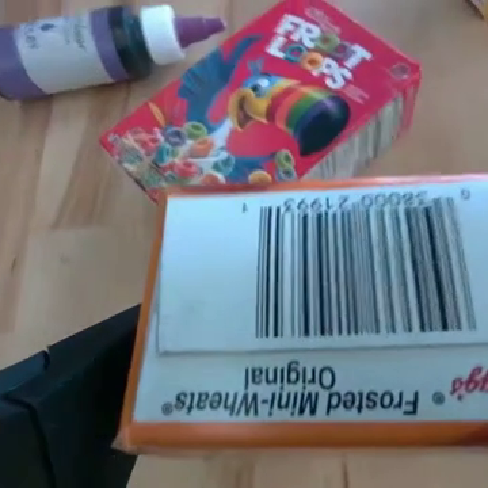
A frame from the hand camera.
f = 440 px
Prompt: distance left right from fingers to the purple bottle near (80,48) (centimetres)?
Response: Left 12.0 centimeters.

Prompt: What distance along the pointing axis separates the jaws from the purple bottle near (80,48) (centimetres)?
Response: Approx. 13.4 centimeters.

